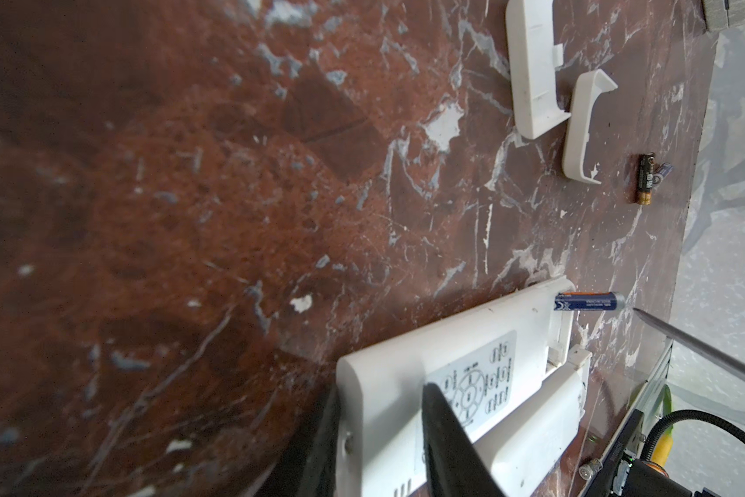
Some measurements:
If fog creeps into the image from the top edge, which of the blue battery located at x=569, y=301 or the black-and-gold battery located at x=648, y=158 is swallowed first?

the black-and-gold battery

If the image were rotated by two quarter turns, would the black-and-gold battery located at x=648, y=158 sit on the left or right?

left

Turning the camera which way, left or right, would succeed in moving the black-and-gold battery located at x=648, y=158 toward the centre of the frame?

right

